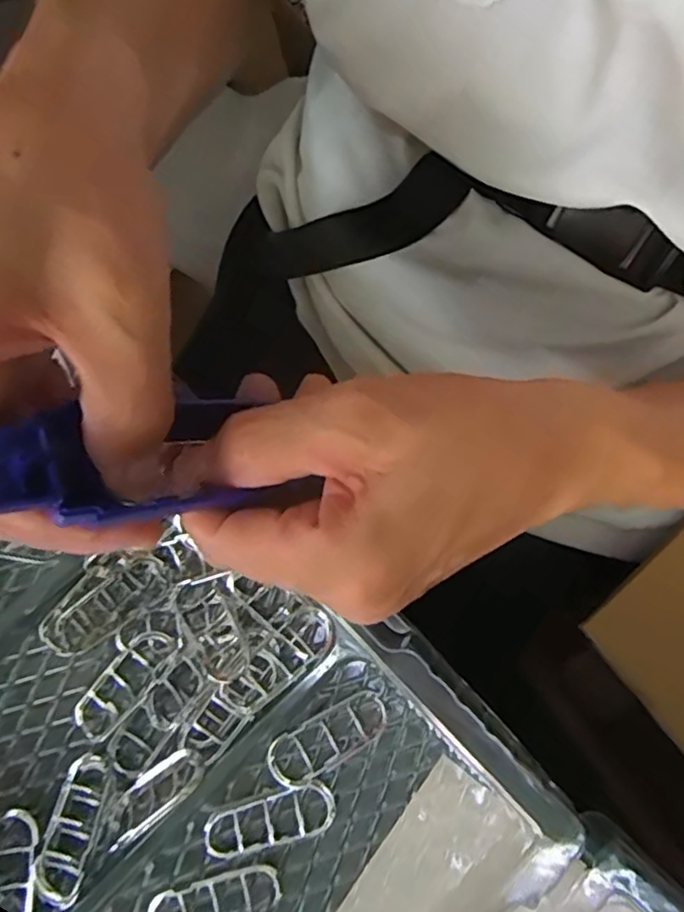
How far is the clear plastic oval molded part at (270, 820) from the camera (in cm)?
26.7
